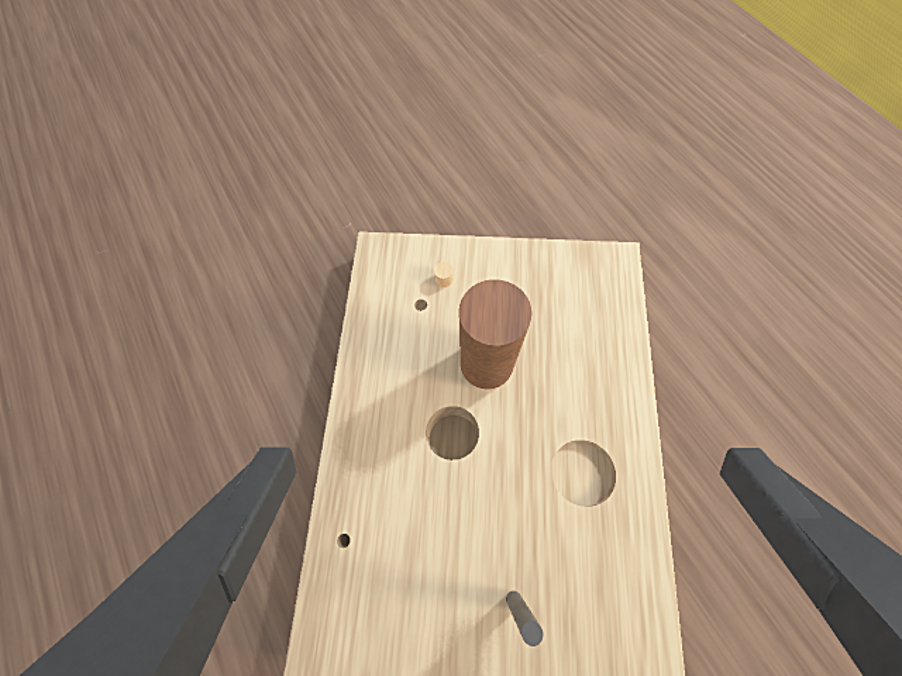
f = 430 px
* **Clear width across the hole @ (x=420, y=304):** 0.6 cm
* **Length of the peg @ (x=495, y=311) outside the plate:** 5.6 cm
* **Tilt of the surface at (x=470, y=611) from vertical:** 90 degrees
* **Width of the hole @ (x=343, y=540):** 0.5 cm
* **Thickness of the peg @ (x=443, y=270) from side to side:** 0.9 cm
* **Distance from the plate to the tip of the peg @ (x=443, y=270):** 0.9 cm
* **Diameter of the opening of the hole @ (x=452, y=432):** 2.3 cm
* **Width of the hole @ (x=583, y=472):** 2.6 cm
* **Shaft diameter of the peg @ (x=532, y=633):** 0.6 cm
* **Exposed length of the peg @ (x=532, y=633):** 4.7 cm
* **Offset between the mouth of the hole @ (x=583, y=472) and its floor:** 0.6 cm
